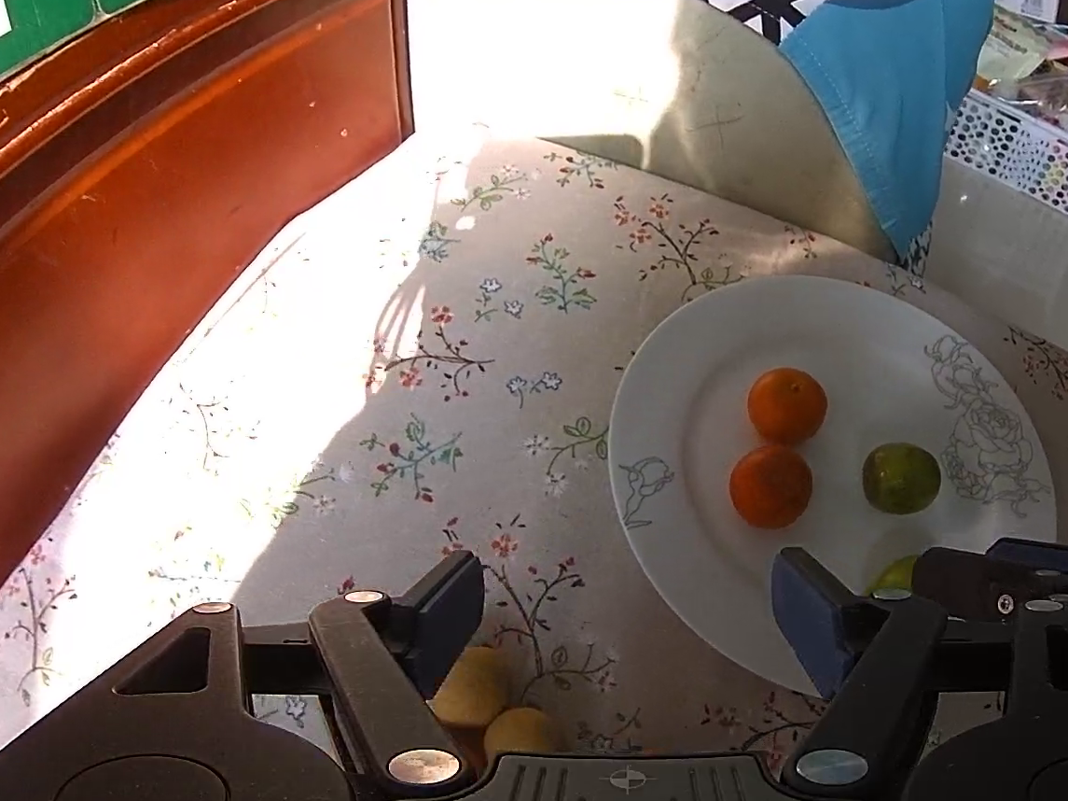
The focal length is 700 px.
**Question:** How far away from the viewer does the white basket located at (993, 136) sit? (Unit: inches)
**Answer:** 40.9 inches

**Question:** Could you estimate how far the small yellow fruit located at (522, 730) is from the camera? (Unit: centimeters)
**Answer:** 19.7 centimeters

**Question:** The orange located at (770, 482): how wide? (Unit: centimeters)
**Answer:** 3.2 centimeters

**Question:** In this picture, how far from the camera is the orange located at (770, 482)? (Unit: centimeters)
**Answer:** 25.3 centimeters

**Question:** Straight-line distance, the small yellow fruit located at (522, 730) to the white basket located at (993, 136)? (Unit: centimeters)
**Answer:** 120.9 centimeters

